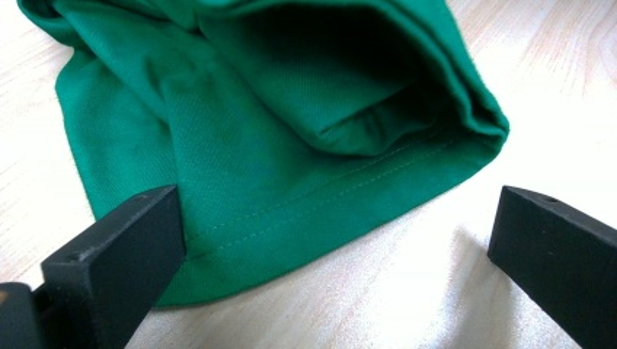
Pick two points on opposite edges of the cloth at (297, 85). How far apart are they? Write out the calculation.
True size ≈ 11.8 cm
Edges: (77, 164), (458, 28)
Size in pixels = √((458 − 77)² + (164 − 28)²) = 405 px
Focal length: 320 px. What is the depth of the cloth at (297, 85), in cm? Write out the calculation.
Depth = focal length × true size ÷ size in pixels = 320 × 11.8 ÷ 405 = 9.3 cm
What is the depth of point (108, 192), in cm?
9.2
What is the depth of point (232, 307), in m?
0.089
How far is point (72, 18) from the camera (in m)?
0.105
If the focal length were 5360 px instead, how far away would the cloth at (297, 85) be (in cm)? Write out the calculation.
Depth = focal length × true size ÷ size in pixels = 5360 × 11.8 ÷ 405 = 156.2 cm
